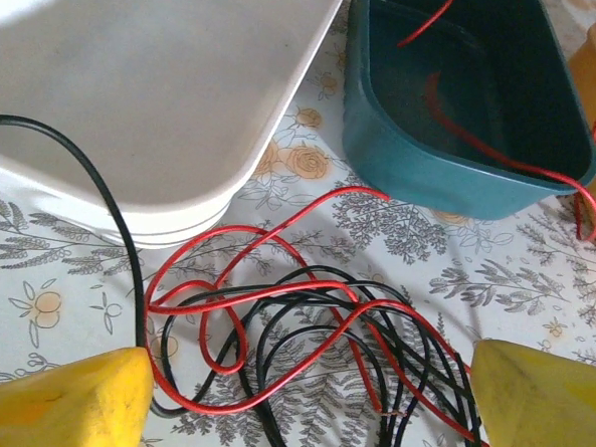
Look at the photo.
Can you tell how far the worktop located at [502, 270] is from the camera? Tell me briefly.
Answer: About 26.6 centimetres.
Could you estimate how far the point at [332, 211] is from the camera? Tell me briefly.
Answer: Close to 25.1 centimetres.
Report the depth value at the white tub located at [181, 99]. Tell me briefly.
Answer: Roughly 25.6 centimetres from the viewpoint.
